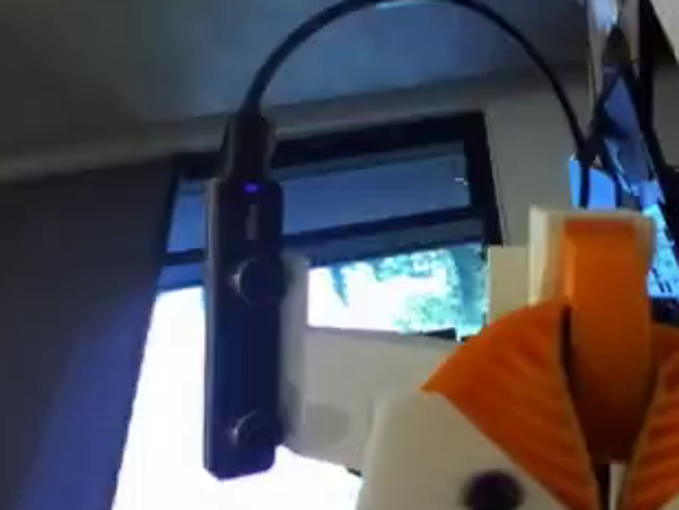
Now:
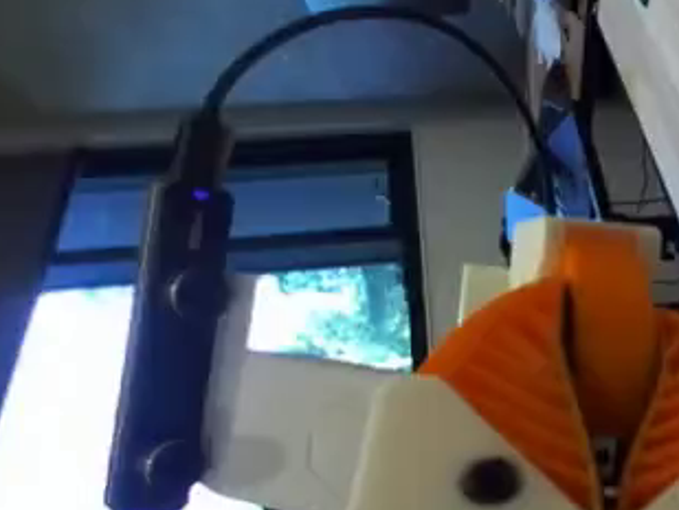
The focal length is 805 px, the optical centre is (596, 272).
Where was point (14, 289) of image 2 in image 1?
[133, 291]
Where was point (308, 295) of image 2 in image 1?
[402, 281]
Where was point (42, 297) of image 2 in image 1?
[159, 297]
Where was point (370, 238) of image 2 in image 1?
[453, 219]
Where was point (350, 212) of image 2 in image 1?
[432, 195]
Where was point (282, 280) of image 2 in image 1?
[376, 267]
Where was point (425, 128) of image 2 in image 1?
[496, 106]
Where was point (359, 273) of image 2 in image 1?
[448, 256]
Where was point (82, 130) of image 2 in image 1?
[180, 137]
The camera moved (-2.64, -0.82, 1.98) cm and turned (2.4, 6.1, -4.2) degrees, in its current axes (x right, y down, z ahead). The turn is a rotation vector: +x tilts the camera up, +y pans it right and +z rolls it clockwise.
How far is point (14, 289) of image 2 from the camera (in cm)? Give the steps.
Same point in image 1: (133, 291)
Lens distortion: small
Without the rotation = (133, 291) rotated by (-2.4, -6.1, 4.2) degrees = (9, 288)
Parallax in x = 9 - 14 = -5 px, too small to triangulate
Depth by eye ≈ 311.1 cm
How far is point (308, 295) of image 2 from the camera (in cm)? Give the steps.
Same point in image 1: (402, 281)
Lens distortion: small
Without the rotation = (402, 281) rotated by (-2.4, -6.1, 4.2) degrees = (307, 298)
Parallax in y = 298 - 295 = 3 px, too small to triangulate
Depth by eye ≈ 349.3 cm
